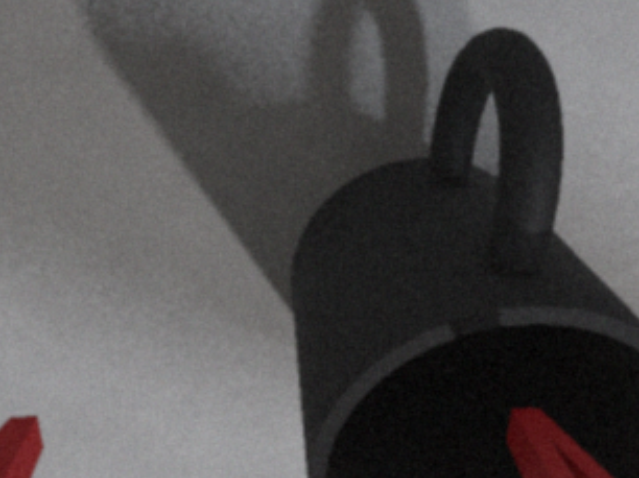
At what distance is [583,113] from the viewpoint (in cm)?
17.5

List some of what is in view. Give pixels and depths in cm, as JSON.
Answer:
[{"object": "mug", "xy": [452, 403], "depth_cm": 18.9}]

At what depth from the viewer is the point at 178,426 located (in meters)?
0.206

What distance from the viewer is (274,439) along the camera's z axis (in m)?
0.211

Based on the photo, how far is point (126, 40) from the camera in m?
0.159

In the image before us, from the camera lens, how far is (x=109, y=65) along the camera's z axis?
161 millimetres
